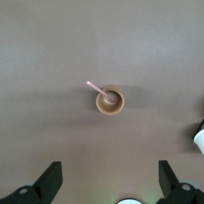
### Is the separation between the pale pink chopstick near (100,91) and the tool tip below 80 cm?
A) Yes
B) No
A)

